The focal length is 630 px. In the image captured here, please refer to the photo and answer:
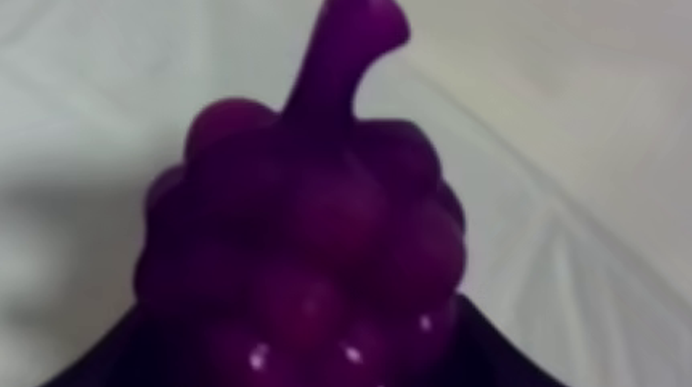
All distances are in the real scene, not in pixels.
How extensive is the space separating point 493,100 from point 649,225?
0.674 feet

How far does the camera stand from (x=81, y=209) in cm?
37.6

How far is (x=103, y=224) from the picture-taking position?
38.0 cm

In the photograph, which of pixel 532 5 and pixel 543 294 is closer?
pixel 532 5

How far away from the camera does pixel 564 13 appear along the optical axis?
410 millimetres

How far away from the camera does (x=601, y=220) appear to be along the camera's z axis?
56.8cm

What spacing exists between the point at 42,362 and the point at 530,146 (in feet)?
1.376

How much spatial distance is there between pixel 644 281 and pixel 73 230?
0.531m

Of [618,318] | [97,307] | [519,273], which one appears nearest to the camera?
[97,307]

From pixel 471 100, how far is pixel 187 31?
0.238 meters

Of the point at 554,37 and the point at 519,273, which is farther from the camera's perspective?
the point at 519,273

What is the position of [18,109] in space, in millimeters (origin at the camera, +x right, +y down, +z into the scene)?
(-216, -54, 369)

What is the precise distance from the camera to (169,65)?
0.420 meters

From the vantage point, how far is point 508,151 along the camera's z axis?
21.06 inches

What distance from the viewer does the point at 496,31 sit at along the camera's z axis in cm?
44.8

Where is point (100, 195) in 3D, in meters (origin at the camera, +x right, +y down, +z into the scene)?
(-0.159, 0.002, 0.383)

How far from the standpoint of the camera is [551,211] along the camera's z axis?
21.41 inches

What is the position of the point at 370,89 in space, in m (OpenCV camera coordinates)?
(0.019, -0.082, 0.484)

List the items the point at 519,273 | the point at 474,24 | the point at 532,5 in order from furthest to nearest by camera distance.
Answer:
the point at 519,273, the point at 474,24, the point at 532,5

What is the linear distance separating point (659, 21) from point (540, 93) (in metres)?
0.122

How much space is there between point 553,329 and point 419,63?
0.845ft

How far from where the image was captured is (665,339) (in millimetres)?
585

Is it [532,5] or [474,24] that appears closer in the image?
[532,5]
